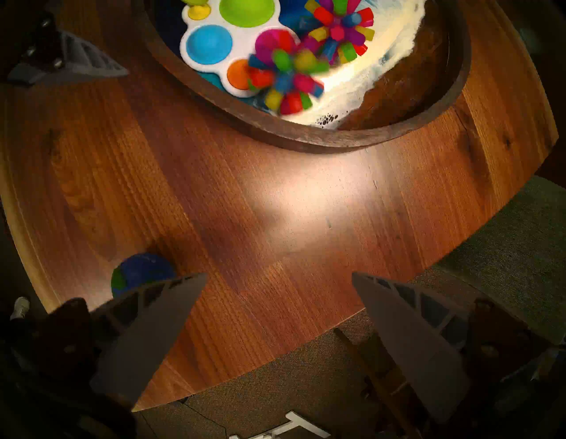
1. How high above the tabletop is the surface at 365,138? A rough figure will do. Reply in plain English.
Its height is 5 cm.
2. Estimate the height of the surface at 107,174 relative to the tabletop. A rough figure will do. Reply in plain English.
It's 0 cm up.
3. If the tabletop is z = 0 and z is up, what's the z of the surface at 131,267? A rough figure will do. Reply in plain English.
It's 5 cm up.
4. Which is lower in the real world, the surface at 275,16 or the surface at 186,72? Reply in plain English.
The surface at 275,16 is lower.
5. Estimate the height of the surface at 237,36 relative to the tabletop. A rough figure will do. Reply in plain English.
Its height is 2 cm.
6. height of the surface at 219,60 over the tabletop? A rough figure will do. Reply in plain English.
Its height is 2 cm.
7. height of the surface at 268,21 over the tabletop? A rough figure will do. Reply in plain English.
Its height is 2 cm.
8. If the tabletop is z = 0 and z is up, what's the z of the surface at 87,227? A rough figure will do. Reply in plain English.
Its height is 0 cm.
